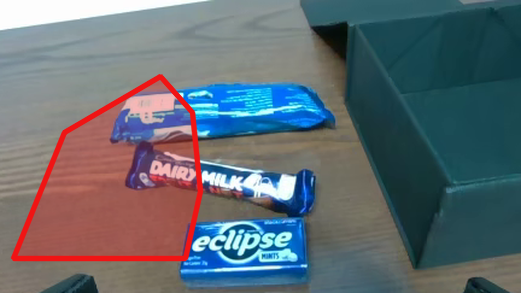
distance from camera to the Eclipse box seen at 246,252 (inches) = 9
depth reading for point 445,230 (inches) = 8
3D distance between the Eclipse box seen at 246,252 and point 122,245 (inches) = 4
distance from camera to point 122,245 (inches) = 11
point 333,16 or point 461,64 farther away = point 333,16
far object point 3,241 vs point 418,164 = point 3,241
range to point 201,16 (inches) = 21
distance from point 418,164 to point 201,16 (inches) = 16
